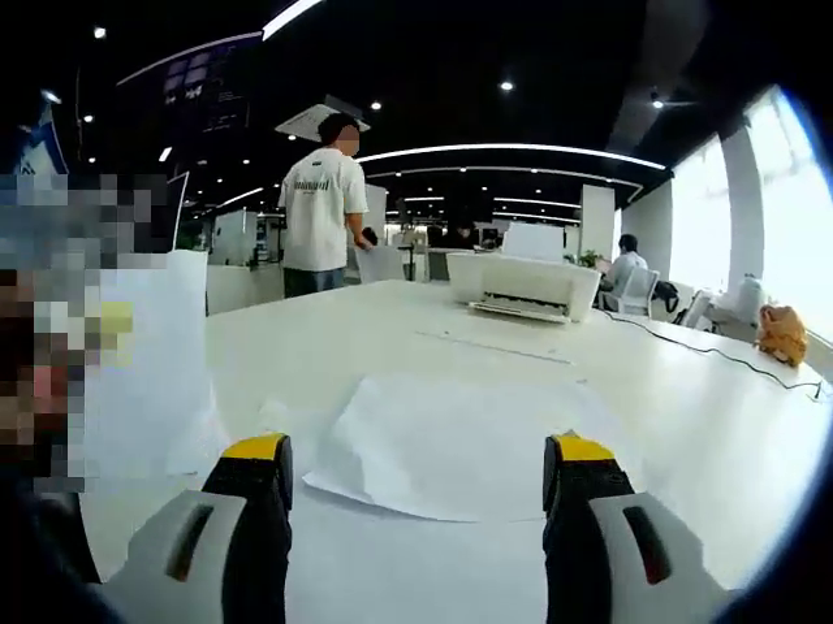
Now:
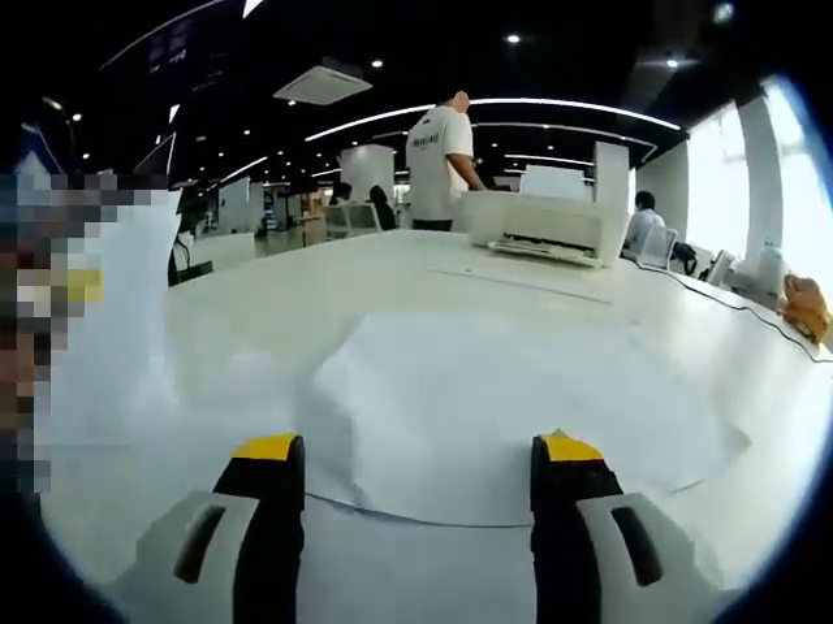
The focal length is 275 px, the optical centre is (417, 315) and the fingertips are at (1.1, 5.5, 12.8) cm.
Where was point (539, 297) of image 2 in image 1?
[509, 360]
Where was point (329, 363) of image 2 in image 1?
[343, 418]
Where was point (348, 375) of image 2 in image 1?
[354, 426]
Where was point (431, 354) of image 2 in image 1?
[418, 412]
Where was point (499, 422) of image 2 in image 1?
[476, 466]
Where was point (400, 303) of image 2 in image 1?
[393, 366]
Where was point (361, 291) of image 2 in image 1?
[361, 352]
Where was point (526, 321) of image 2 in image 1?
[494, 384]
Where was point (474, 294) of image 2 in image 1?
[453, 358]
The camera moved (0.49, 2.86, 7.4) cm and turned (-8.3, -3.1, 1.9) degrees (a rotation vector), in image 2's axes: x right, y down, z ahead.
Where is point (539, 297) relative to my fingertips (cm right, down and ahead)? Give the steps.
Same point in image 1: (509, 360)
Lens distortion: too large to triangulate
Estimated depth ≈ 32.6 cm
Right of the camera ≈ 15.6 cm
Down from the camera ≈ -2.4 cm
From the fingertips = (right, down, depth) - fingertips = (15.6, -2.4, 32.6) - (1.1, 5.5, 12.8) = (14.5, -7.9, 19.8) cm
Would closing now pinch that exact spot? no
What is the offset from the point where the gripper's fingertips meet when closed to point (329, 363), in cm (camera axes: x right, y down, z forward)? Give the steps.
Same point in image 1: (343, 418)
Lens distortion: too large to triangulate
Estimated depth ≈ 18.9 cm
Right of the camera ≈ -6.3 cm
Down from the camera ≈ 3.5 cm
From the fingertips = (right, down, depth) - fingertips = (-6.3, 3.5, 18.9) - (1.1, 5.5, 12.8) = (-7.4, -2.0, 6.1) cm
Would closing now pinch that exact spot? no
